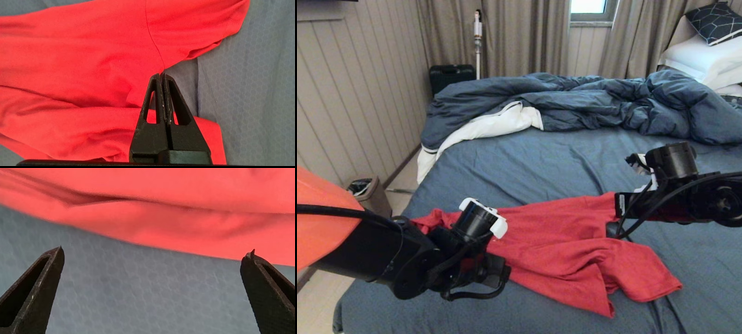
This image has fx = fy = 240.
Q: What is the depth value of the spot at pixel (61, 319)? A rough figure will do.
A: 7 inches
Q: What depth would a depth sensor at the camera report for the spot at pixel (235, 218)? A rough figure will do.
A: 7 inches
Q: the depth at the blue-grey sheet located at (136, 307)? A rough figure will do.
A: 7 inches
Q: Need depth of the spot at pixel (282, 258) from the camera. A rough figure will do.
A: 7 inches
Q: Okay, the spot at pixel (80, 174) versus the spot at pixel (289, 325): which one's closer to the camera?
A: The spot at pixel (289, 325)
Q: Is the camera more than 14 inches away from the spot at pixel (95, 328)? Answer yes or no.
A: No
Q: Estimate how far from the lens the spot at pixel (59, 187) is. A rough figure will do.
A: 6 inches
